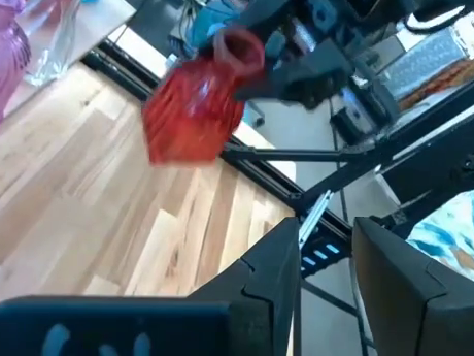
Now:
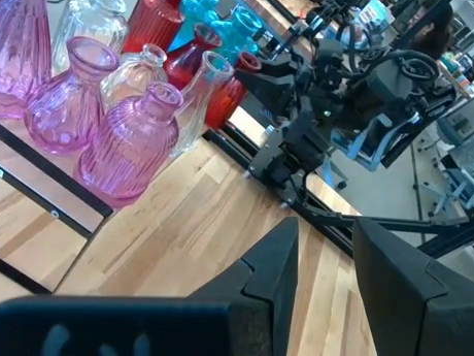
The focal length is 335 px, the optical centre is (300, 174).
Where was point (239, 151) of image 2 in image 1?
[135, 82]
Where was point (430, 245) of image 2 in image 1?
[342, 173]
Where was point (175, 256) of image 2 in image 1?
[66, 203]
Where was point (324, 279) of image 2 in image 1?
[240, 213]
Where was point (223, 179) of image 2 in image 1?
[118, 115]
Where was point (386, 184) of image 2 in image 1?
[302, 118]
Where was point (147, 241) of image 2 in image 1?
[26, 189]
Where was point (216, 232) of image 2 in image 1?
[115, 174]
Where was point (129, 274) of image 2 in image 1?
[5, 228]
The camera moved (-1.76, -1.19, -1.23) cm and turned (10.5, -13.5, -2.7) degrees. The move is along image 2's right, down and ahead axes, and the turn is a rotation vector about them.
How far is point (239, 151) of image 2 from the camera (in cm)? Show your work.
In image 1: (135, 82)
Lens distortion: small
With the camera's turn undone = (135, 82) rotated by (-10.5, 13.5, 2.7) degrees = (231, 145)
Parallax in x = 231 - 239 = -8 px, too small to triangulate
Depth ≈ 73.3 cm
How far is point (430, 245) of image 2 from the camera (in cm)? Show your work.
In image 1: (342, 173)
Lens distortion: small
With the camera's turn undone = (342, 173) rotated by (-10.5, 13.5, 2.7) degrees = (426, 241)
Parallax in x = 426 - 430 = -4 px, too small to triangulate
Depth ≈ 74.8 cm
